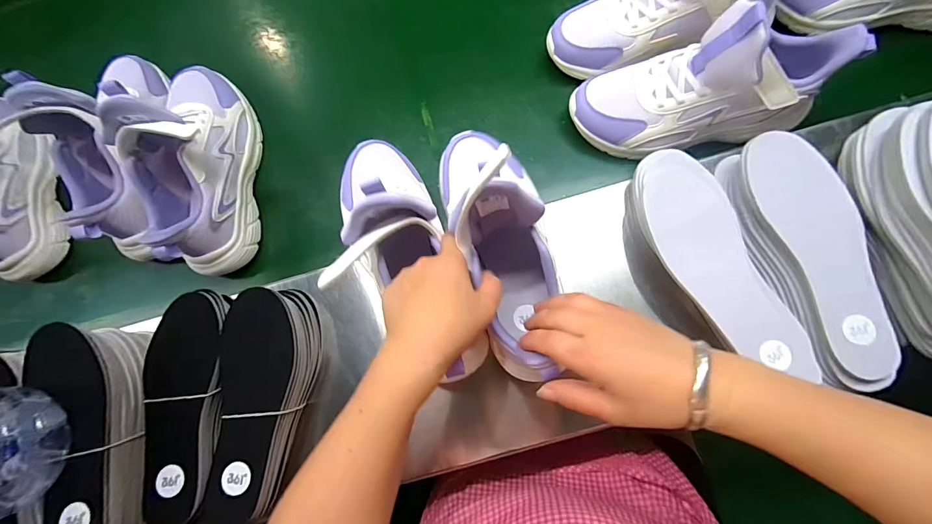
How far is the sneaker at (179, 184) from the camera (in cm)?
43.5
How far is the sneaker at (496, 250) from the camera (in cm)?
36.6
